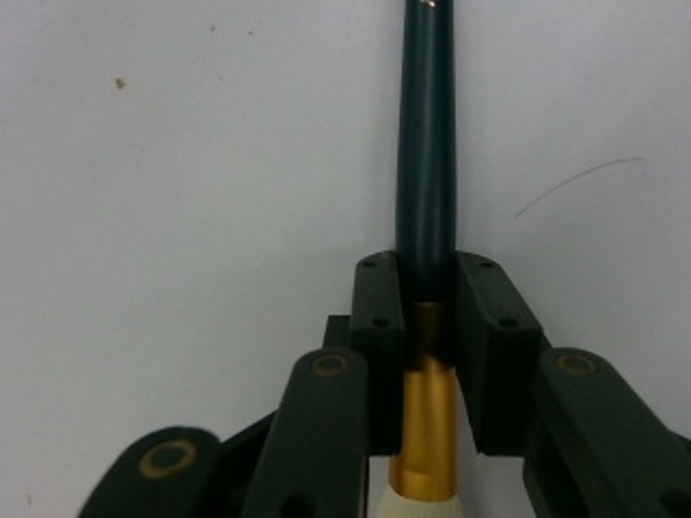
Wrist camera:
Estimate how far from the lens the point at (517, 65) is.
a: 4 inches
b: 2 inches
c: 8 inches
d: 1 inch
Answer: a
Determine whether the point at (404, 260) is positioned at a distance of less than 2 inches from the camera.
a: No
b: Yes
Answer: a
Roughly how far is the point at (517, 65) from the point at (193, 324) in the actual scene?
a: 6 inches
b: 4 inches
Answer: b
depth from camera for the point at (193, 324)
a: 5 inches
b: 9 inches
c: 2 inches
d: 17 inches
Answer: a
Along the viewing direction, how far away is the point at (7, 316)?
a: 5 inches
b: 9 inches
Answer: a
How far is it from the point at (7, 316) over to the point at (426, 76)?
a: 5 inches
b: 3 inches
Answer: a
